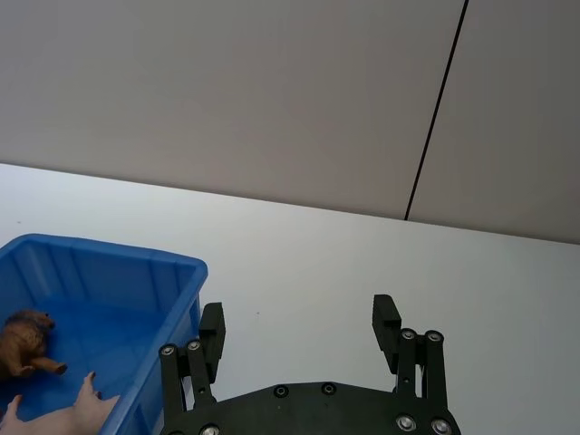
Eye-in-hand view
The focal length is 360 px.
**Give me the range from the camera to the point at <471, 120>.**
Its depth is about 43.3 centimetres.

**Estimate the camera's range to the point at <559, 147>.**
Maybe 42.8 centimetres.

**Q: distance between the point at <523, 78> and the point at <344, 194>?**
They're about 25.2 centimetres apart.

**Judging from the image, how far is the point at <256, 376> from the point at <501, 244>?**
I'd say 37.5 centimetres.

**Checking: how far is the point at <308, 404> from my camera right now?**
Around 11.1 centimetres.

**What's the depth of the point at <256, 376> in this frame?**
Roughly 30.3 centimetres.

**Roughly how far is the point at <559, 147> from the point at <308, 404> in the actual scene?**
Roughly 47.4 centimetres.

